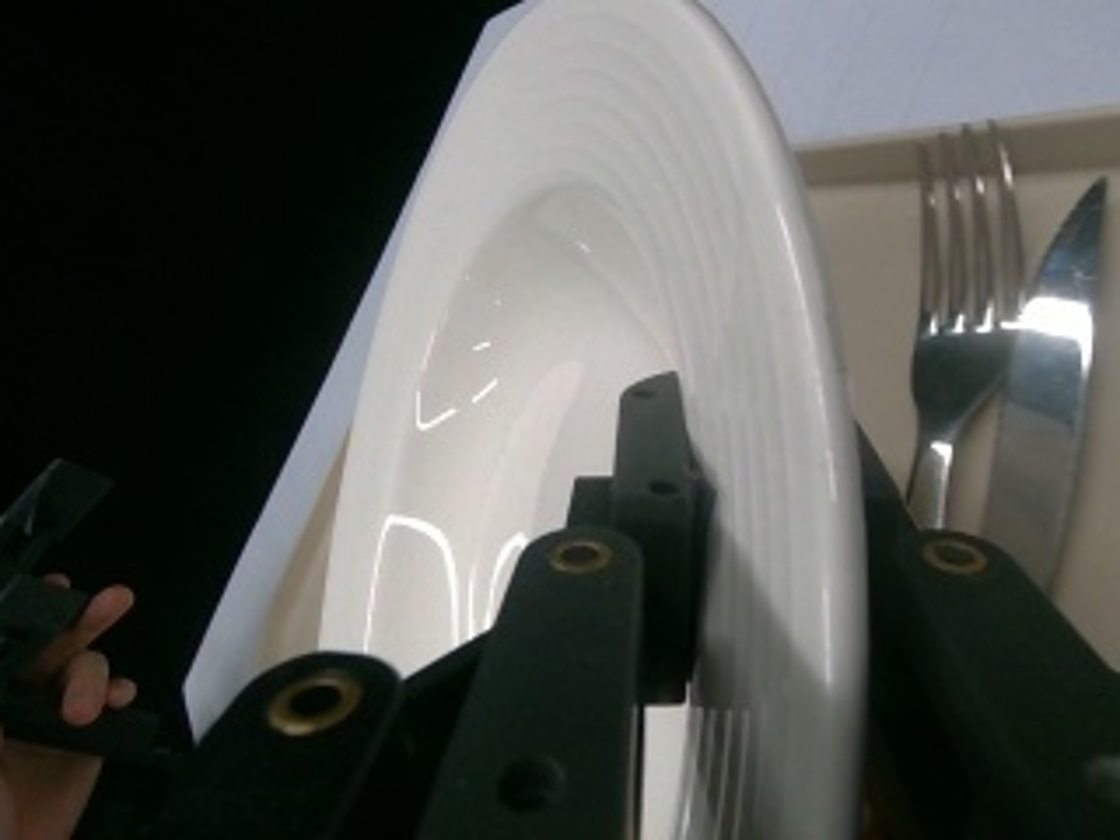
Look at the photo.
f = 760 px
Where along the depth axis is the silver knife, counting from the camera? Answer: About 0.145 meters.
